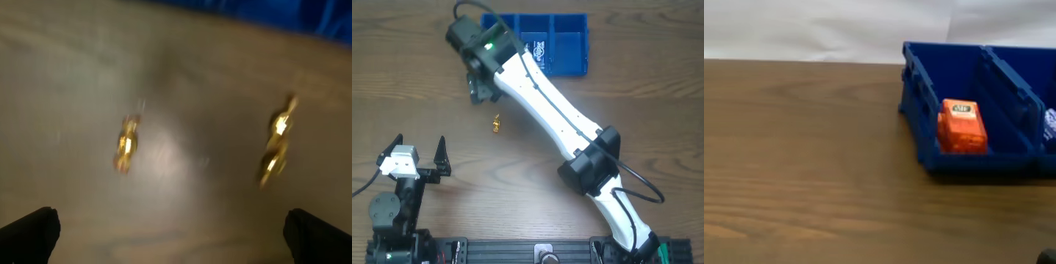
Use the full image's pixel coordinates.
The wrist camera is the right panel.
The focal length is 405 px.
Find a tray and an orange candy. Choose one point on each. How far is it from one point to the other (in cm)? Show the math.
Tray: pixel (1006, 152), depth ≈ 40.4 cm
Orange candy: pixel (960, 127), depth ≈ 39.2 cm
Difference in the image plane ≈ 5.7 cm
Depth difference = 40.4 − 39.2 = 1.2 cm
Distance = √(difference in the image plane² + depth difference²) = √(5.7² + 1.2²) = 5.8 cm
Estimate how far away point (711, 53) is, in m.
0.607
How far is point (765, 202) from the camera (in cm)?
35.5
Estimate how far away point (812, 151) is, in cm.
42.4
